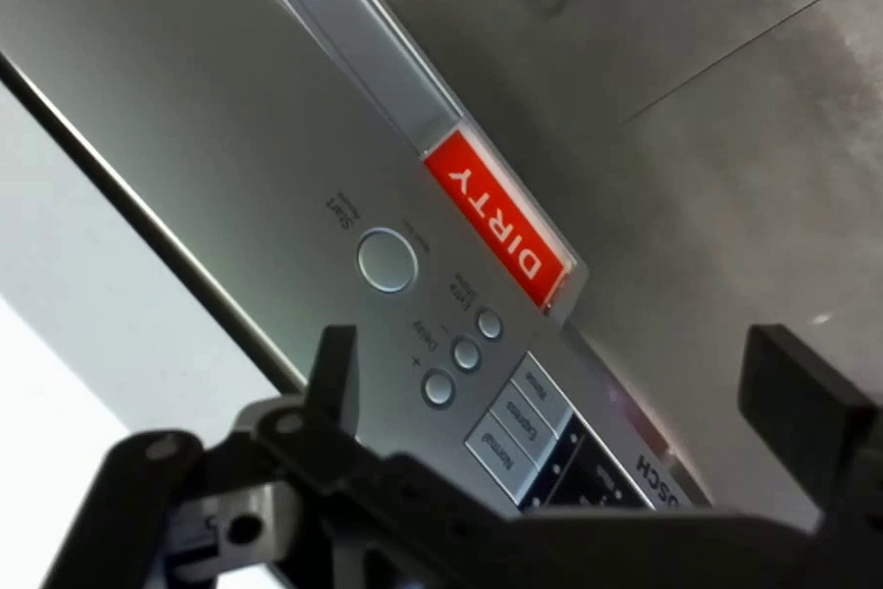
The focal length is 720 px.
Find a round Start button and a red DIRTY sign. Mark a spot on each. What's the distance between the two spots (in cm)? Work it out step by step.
Round Start button: at (387, 261), depth ≈ 23.2 cm
Red DIRTY sign: at (494, 217), depth ≈ 28.7 cm
Gap in the image plane ≈ 4.4 cm
Depth gap = 28.7 - 23.2 = 5.5 cm
Straight-line distance = sqrt(gap in the image plane^2 + depth gap^2) = sqrt(4.4^2 + 5.5^2) = 7.0 cm
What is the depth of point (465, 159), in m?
0.289
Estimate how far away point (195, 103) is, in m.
0.215
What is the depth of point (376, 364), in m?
0.218
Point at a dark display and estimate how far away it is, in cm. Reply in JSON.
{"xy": [593, 485], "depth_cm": 25.5}
